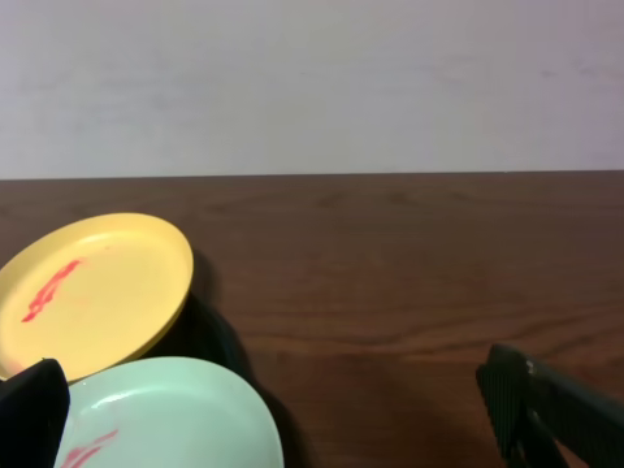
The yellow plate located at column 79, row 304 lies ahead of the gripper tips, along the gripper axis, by 22.1 cm.
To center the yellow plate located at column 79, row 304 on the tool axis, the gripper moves 15.4 cm left and 13.0 cm down.
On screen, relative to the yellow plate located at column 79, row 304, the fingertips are lower.
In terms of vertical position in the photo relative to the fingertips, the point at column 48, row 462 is further down.
